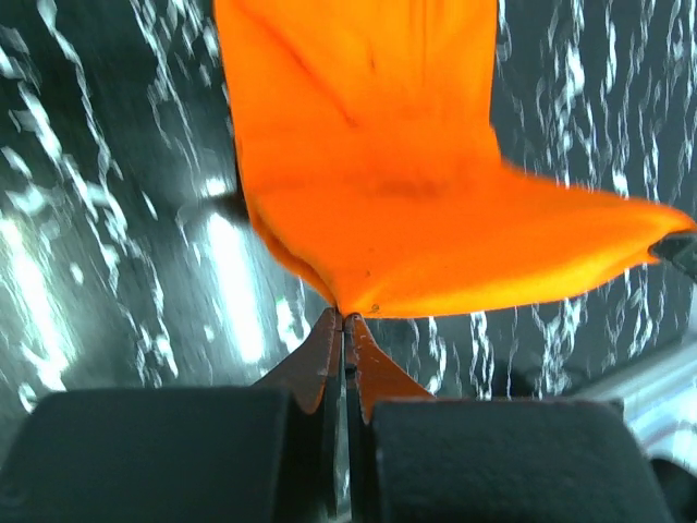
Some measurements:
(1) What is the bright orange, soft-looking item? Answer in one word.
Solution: Cloth
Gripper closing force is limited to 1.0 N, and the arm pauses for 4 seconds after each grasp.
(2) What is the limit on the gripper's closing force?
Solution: 1.0 N
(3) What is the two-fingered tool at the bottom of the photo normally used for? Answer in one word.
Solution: Gripping
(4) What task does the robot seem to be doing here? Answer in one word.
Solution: Folding
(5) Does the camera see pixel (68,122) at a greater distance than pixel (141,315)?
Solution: Nope
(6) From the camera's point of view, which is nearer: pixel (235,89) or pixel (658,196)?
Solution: pixel (235,89)
